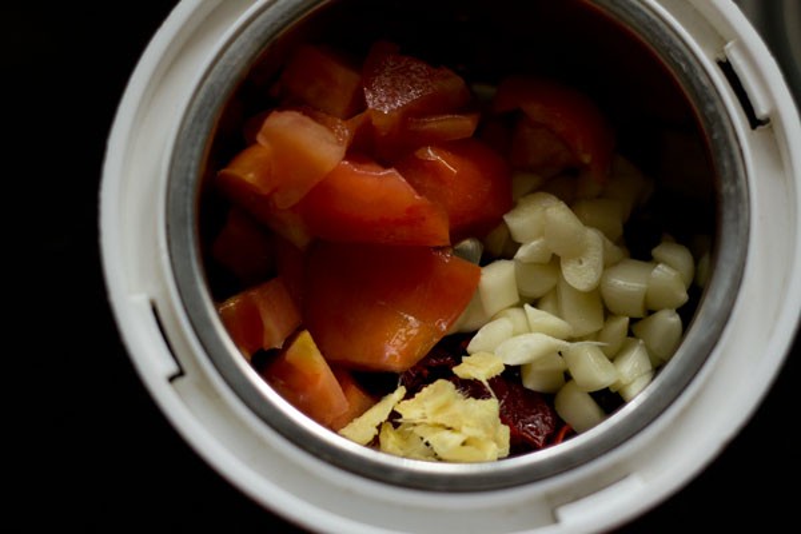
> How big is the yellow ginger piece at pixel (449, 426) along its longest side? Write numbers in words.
One inch.
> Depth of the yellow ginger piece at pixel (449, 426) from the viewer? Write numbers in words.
Ten inches.
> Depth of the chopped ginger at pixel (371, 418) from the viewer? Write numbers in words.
Ten inches.
